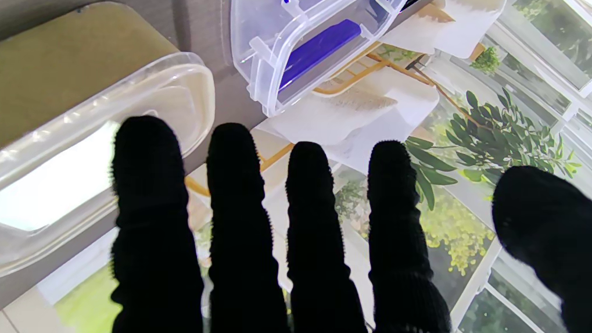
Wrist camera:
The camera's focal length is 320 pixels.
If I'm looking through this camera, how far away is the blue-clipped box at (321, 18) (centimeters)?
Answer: 22.3
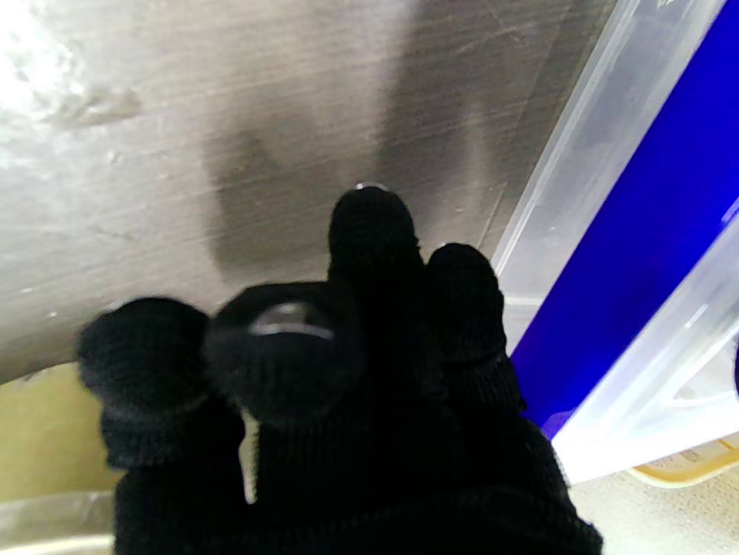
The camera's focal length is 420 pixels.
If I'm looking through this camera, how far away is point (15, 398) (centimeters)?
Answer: 12.6
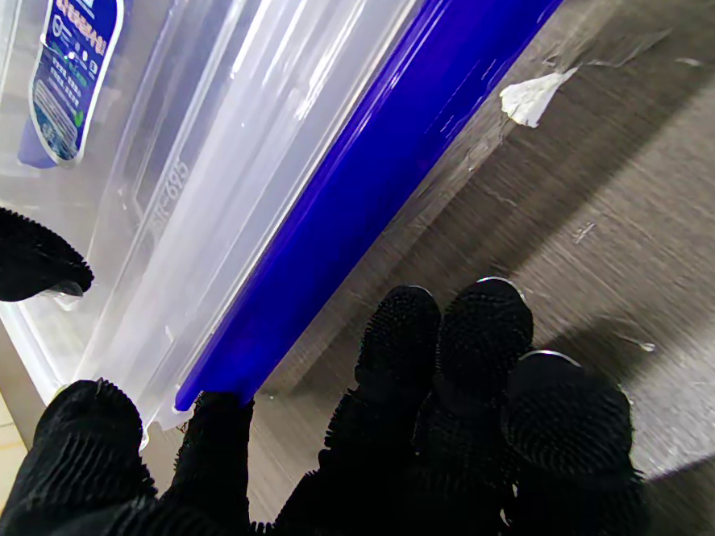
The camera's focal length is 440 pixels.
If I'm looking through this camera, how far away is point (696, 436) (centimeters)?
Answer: 10.6
